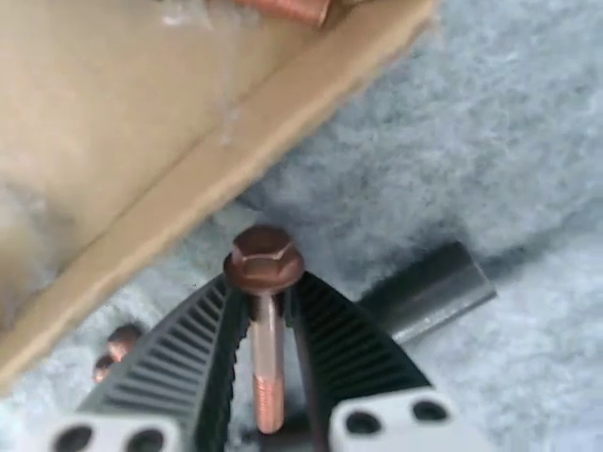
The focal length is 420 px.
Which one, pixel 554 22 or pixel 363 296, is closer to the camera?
pixel 554 22

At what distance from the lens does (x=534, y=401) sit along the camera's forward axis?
14.1 centimetres

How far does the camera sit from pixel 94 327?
13.4 cm

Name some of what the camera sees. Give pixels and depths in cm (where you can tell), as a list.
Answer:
- dark sleeve (433, 288): 11.4 cm
- cardboard box (226, 159)
- copper bolt (267, 330): 11.5 cm

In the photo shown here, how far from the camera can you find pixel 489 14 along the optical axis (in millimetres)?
88

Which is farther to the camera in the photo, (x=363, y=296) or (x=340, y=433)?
(x=363, y=296)

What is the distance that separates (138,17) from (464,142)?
0.079 m

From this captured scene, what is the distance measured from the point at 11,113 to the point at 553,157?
13.2 cm

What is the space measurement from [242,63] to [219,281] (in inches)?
2.13

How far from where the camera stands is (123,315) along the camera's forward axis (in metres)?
0.132

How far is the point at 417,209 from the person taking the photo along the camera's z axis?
0.109 metres

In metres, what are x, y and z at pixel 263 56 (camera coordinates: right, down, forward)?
(-0.008, -0.039, 0.095)

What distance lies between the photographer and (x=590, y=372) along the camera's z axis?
0.135 meters

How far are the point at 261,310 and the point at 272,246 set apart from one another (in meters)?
0.020

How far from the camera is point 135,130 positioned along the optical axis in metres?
0.105

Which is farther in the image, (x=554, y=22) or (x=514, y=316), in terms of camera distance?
(x=514, y=316)

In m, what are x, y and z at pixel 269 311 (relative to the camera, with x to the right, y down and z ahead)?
(-0.008, 0.022, 0.112)

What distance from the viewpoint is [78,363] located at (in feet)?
0.466
